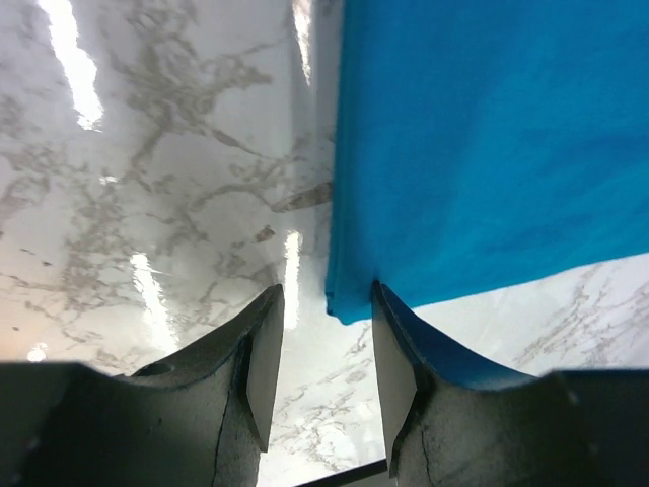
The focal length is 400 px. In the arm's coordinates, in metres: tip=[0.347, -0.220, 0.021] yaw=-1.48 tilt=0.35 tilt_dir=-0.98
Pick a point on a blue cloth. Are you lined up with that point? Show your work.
Blue cloth: pixel (492, 137)
Where the gripper would land: (318, 276)
Gap right in the image ≈ 0.063 m
Gap up in the image ≈ 0.051 m
Image right, in the arm's axes = (cos(yaw), sin(yaw)) = (cos(-1.48), sin(-1.48)) = (0.091, -0.996)
Image up, in the arm's axes = (-sin(yaw), cos(yaw)) = (0.996, 0.091)
Move = gap right * image right + gap up * image up = 0.063 * (0.091, -0.996) + 0.051 * (0.996, 0.091) = (0.057, -0.058) m
New position = tip + move = (0.347, -0.220) + (0.057, -0.058) = (0.404, -0.278) m
Length of the move = sqrt(0.057^2 + (-0.058)^2) = 0.081 m
Lined up (within 0.02 m)? 0.081 >= 0.02, so no
